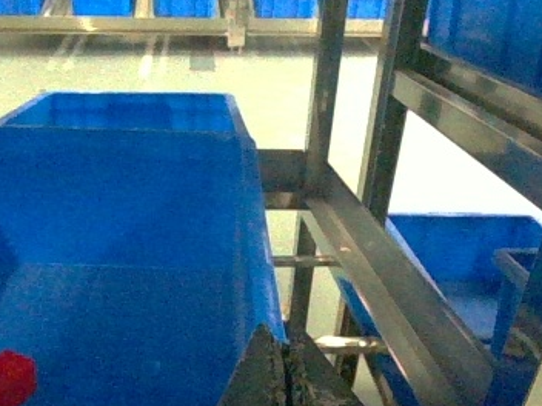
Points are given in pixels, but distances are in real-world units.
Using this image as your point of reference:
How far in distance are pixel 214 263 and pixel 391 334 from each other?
0.204 metres

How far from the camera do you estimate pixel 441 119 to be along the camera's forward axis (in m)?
0.861

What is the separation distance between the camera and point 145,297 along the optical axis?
25.14 inches

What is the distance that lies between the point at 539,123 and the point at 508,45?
17.5 centimetres

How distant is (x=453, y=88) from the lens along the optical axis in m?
0.886

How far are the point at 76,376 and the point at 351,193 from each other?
0.518 meters

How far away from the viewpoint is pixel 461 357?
561 mm

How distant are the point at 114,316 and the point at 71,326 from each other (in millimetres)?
44

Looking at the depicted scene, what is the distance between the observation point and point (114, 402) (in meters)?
0.503

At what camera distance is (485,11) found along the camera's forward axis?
0.866 meters

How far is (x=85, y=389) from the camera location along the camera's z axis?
51.0 centimetres

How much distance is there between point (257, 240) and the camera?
1.422 ft

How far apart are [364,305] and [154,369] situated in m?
0.292

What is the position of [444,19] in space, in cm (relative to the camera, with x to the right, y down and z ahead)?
(26.6, -28.6, 98.8)

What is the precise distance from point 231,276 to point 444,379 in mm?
239

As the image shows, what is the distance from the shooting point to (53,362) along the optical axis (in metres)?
0.540

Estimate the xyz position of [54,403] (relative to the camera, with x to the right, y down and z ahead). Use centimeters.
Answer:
(-17.8, 16.6, 49.2)

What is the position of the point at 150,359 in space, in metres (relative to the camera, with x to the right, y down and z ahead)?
(-0.111, 0.143, 0.555)
